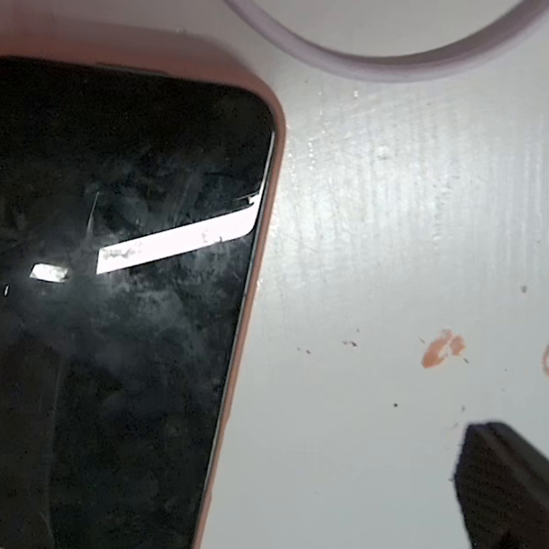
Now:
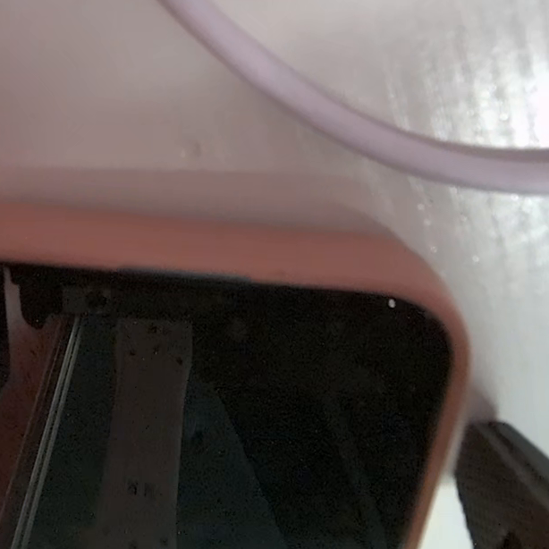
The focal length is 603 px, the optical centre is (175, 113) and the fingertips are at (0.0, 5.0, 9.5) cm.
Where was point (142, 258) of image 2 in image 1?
[118, 62]
